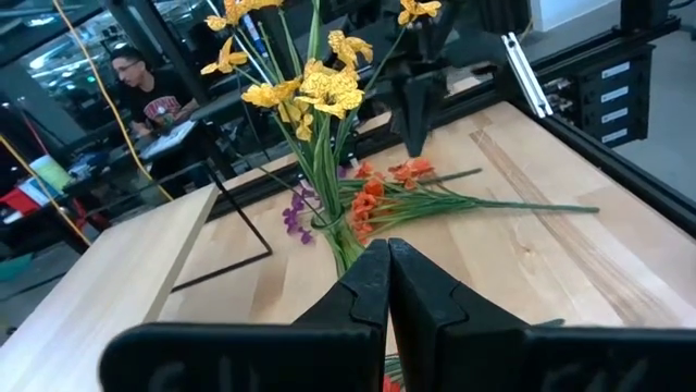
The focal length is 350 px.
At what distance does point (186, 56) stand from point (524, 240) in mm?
1041

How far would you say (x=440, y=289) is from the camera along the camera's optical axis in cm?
7.4

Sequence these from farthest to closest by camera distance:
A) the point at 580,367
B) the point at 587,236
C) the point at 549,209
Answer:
the point at 549,209, the point at 587,236, the point at 580,367

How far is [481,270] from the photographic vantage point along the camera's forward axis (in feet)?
1.246

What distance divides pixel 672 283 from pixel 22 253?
4633 mm

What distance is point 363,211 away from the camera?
500 mm

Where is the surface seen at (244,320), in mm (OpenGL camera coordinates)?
(-144, -162, -471)

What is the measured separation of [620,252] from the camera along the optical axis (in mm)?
333

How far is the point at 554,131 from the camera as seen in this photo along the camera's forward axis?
0.535 metres

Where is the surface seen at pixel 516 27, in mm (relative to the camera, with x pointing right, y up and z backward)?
(283, 295, -599)

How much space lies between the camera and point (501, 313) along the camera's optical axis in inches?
2.51

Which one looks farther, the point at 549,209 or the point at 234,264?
the point at 234,264

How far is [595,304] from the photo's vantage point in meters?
0.304

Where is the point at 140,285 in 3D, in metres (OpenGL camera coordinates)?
(-0.207, -0.085, -0.343)

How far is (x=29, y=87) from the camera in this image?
2.922m

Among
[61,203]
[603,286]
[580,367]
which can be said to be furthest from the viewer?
[61,203]

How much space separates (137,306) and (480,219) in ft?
1.259

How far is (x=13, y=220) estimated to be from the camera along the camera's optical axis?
2.108 m

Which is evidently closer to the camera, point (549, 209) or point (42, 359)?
point (42, 359)

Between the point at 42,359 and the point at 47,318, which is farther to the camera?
the point at 47,318

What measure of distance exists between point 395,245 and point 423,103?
30.0cm

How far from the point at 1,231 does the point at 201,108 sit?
2.060m

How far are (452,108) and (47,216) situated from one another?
8.092 ft
